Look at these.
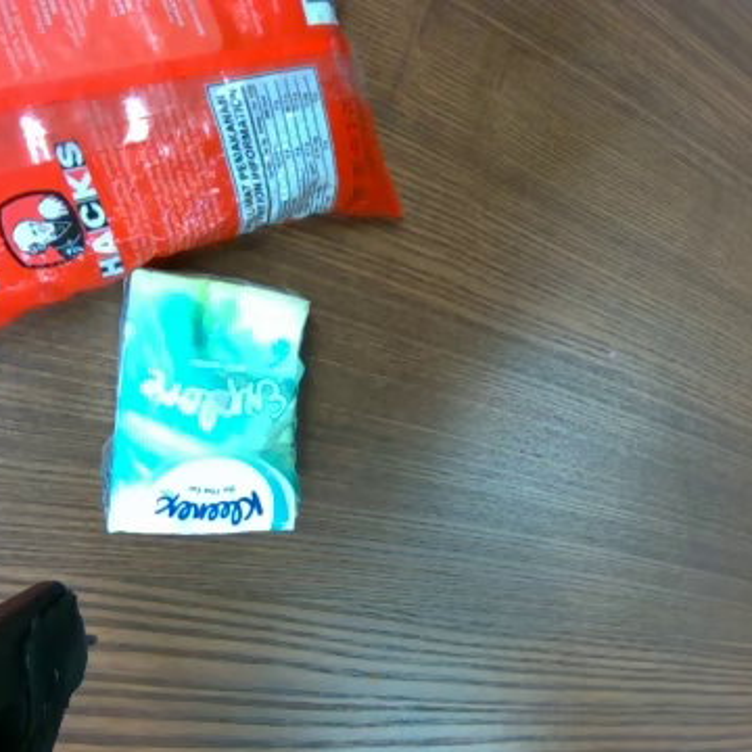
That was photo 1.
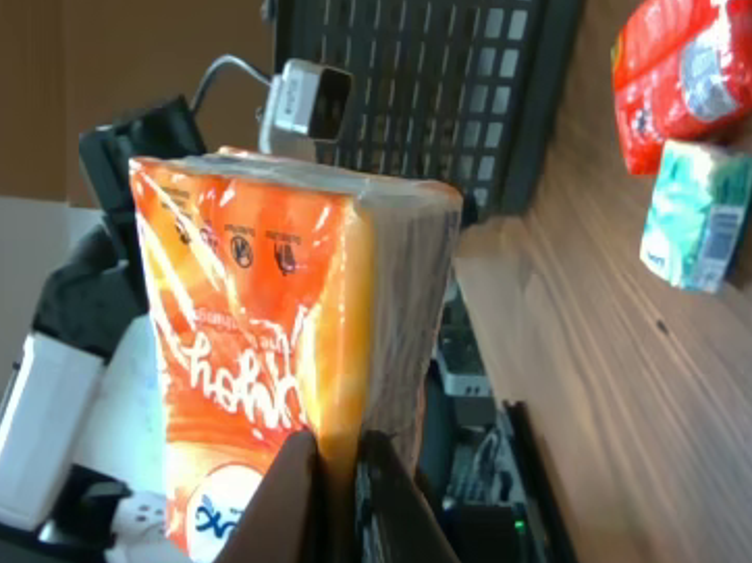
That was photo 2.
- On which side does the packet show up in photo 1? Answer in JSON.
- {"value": "left"}
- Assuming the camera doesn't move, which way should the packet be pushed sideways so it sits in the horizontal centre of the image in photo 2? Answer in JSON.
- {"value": "left"}
